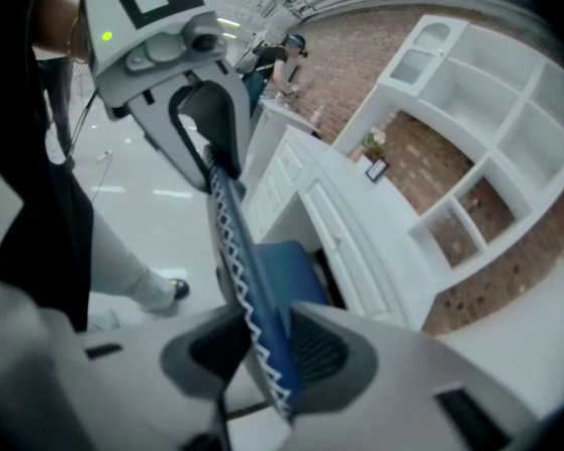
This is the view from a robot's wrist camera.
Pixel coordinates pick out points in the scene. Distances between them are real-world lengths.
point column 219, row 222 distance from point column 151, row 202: 117.0 centimetres
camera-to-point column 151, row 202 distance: 85.8 centimetres
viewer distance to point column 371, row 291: 36.0 centimetres
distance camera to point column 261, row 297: 8.8 centimetres
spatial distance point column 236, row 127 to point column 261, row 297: 14.6 centimetres
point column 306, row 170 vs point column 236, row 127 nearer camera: Point column 236, row 127
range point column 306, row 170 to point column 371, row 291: 51.4 centimetres
